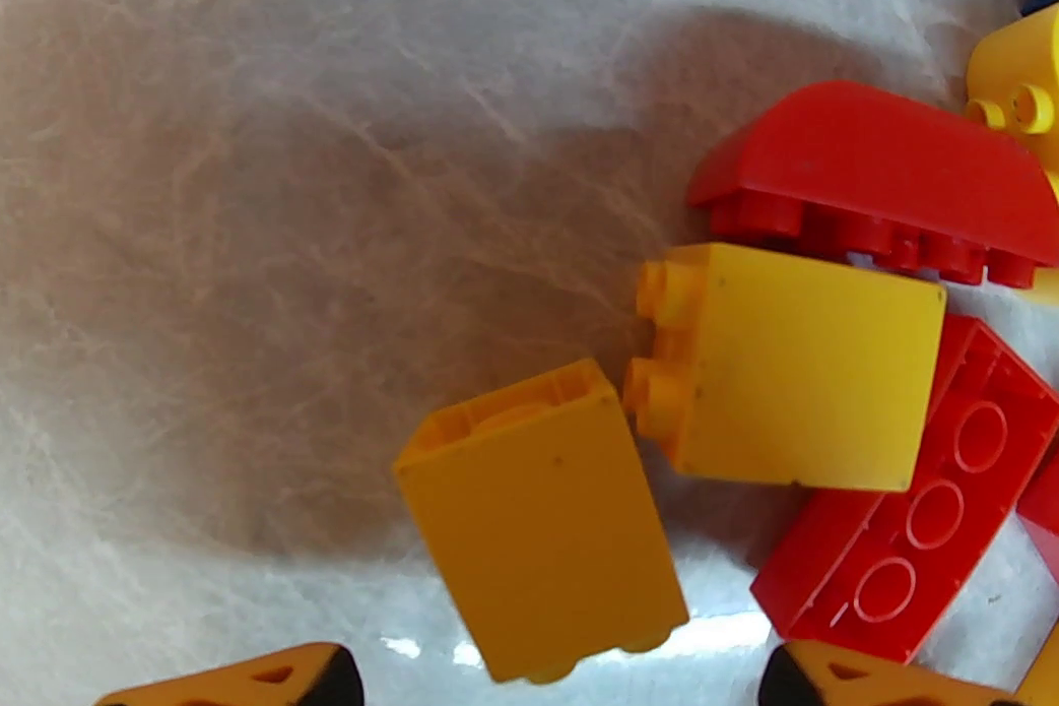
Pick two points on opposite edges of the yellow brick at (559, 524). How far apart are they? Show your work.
Real size: about 3.2 cm
Edge pixels: (436, 568), (651, 492)
Size in the image = sqrt((651 - 436)^2 + (568 - 492)^2) = 228 px
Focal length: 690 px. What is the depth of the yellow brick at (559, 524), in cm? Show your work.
Depth = focal length * real size / size in the image = 690 * 3.2 / 228 = 9.7 cm
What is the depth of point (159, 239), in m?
0.116
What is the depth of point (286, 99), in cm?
11.4
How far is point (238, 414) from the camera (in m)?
0.120
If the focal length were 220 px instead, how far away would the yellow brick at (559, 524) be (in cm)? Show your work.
Depth = focal length * real size / size in the image = 220 * 3.2 / 228 = 3.1 cm
